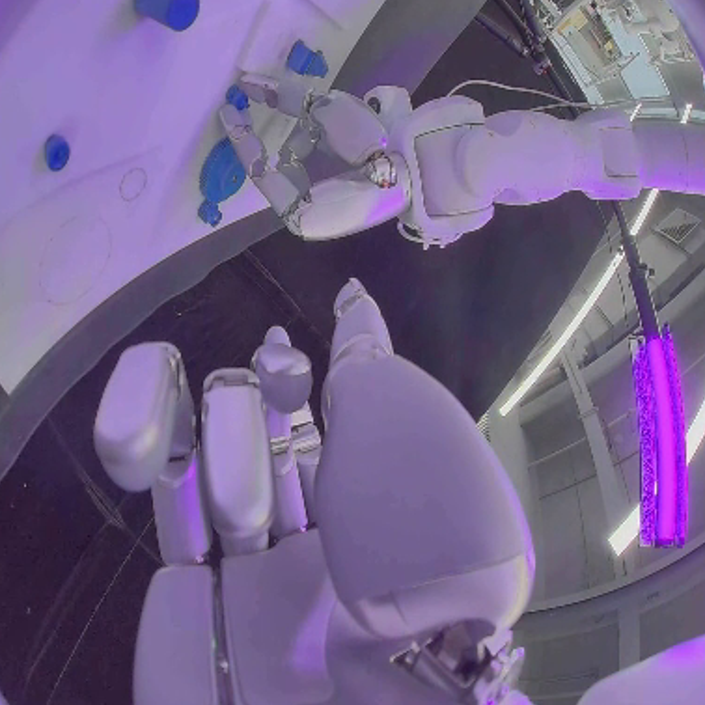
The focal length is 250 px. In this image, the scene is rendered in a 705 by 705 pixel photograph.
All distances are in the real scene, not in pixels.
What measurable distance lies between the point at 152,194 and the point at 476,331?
1.082 metres

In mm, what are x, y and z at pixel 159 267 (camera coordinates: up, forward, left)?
(78, 226, 211)

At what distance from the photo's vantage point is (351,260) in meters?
0.921

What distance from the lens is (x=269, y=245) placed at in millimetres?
910

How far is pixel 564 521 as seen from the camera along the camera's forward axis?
5.650 ft

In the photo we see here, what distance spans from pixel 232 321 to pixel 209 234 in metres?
0.611

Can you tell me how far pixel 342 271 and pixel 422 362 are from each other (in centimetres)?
45.9

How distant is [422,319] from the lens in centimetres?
99.4

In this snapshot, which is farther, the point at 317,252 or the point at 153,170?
the point at 317,252

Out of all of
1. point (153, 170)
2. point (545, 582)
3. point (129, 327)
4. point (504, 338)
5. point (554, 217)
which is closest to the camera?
point (153, 170)

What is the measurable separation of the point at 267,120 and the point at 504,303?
1.005 metres

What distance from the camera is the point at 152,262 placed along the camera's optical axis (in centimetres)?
20.9

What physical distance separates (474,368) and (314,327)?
72.3 cm

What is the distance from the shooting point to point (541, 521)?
193.4cm

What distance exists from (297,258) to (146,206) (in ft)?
2.589

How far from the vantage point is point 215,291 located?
2.714 feet

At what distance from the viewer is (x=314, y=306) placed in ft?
3.279

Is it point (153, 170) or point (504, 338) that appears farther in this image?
point (504, 338)

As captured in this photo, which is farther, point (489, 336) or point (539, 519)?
point (539, 519)

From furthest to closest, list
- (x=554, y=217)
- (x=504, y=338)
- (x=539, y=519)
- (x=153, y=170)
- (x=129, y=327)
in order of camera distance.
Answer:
(x=539, y=519) > (x=504, y=338) > (x=554, y=217) > (x=129, y=327) > (x=153, y=170)

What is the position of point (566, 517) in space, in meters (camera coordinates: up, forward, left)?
(-1.250, 1.727, -2.107)

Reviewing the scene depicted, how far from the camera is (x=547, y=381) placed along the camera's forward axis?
8.001 ft

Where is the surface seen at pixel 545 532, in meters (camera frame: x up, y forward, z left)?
(-1.413, 1.837, -1.961)
